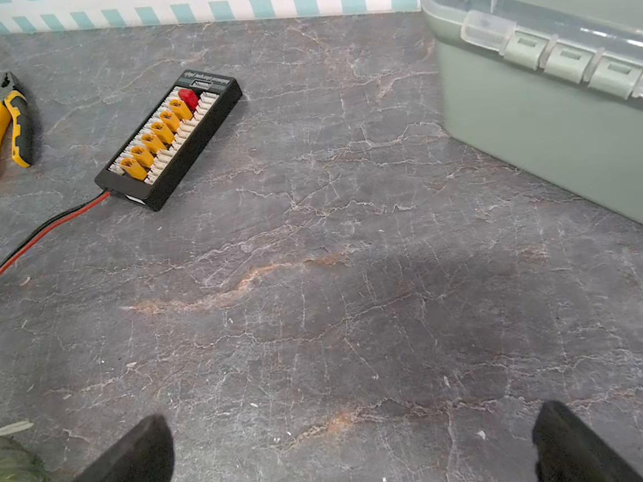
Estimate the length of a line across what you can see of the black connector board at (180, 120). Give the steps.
True size ≈ 14.3 cm
Endpoints: (124, 197), (215, 74)
Apparent size = √((215 - 124)² + (197 - 74)²) = 153 px
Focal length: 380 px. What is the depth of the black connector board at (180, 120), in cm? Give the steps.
Depth = focal length · true size / apparent size = 380 · 14.3 / 153 = 35.5 cm
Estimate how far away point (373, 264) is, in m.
0.267
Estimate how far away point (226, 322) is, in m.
0.267
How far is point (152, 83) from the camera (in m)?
0.433
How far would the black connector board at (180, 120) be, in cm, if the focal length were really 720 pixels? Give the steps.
Depth = focal length · true size / apparent size = 720 · 14.3 / 153 = 67.3 cm
